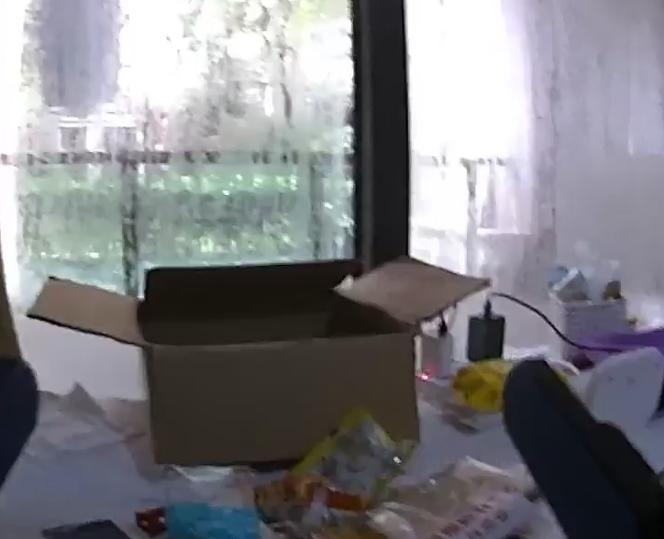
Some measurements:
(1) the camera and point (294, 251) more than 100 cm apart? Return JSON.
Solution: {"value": false}
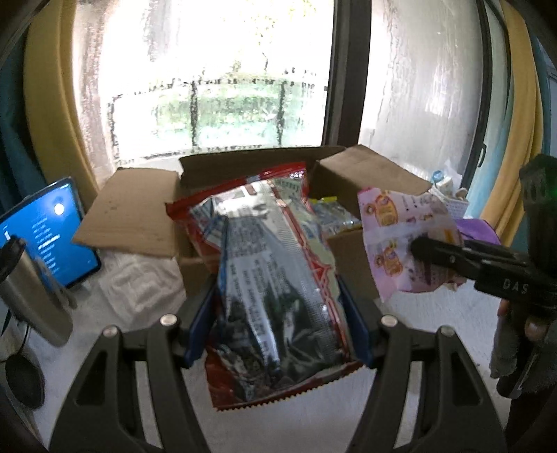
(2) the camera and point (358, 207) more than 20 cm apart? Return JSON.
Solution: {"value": true}
